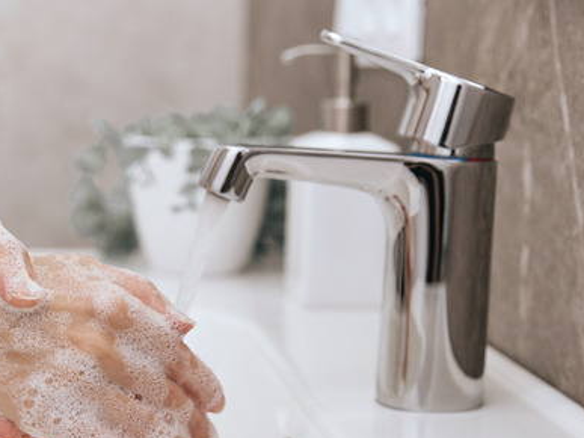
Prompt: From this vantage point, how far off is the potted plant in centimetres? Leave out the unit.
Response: 104.6

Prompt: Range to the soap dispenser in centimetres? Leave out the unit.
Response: 93.2

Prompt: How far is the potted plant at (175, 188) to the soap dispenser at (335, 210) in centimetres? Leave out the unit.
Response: 14.9

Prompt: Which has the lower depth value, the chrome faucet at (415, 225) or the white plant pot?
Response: chrome faucet

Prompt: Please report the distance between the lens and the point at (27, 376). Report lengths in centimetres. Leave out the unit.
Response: 68.1

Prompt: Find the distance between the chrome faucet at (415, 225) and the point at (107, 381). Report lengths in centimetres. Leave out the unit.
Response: 17.2

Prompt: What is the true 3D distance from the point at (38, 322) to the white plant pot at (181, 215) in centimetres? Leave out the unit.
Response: 37.7

